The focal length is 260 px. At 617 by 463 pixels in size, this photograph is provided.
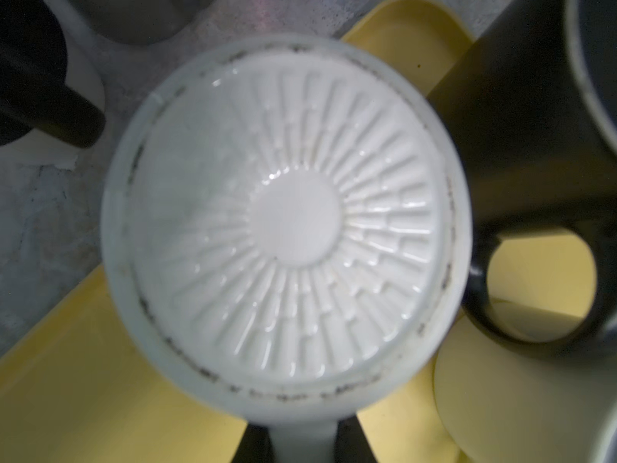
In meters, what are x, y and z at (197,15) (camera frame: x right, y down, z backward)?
(-0.065, -0.118, -0.154)

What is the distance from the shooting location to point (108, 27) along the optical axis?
0.138 m

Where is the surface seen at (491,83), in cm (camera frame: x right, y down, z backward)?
(5.3, -4.0, -7.8)

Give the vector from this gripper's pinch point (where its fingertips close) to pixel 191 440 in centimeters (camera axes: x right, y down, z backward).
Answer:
(-5.9, 5.0, -4.0)

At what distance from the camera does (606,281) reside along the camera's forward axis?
0.237 feet

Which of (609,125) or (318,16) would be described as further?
(318,16)

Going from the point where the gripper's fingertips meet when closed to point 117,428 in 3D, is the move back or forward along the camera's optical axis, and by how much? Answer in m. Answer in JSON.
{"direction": "forward", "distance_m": 0.038}

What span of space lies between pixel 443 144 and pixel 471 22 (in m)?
0.163

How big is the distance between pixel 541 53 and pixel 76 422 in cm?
22.9

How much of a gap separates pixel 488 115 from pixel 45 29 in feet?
0.582

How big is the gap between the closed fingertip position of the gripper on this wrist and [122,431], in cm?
11.1

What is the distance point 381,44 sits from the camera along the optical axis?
0.156 metres

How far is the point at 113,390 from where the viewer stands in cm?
13.2

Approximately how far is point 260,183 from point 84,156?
144mm

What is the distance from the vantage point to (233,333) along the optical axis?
0.054 meters

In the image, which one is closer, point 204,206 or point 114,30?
point 204,206

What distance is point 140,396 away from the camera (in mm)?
132

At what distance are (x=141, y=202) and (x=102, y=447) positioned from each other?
0.497 feet

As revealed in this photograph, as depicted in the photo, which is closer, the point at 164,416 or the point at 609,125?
the point at 609,125

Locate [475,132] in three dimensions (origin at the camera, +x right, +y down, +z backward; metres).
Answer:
(0.054, -0.030, -0.086)

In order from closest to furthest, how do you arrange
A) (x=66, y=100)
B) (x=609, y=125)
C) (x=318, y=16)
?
(x=609, y=125) → (x=66, y=100) → (x=318, y=16)

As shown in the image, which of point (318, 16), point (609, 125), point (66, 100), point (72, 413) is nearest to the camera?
point (609, 125)

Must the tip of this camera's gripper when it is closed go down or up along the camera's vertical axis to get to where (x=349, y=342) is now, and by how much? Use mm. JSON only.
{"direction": "up", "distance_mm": 31}

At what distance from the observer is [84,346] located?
132mm

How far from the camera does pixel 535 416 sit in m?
0.090

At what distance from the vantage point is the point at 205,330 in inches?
2.11

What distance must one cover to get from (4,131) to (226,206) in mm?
123
